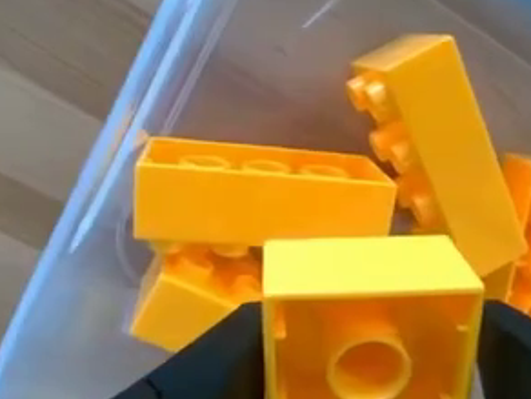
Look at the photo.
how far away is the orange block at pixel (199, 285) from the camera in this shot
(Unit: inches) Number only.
6.0
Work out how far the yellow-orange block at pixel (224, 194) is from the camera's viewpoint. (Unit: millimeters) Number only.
143
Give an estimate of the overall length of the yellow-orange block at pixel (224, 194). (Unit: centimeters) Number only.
6.3
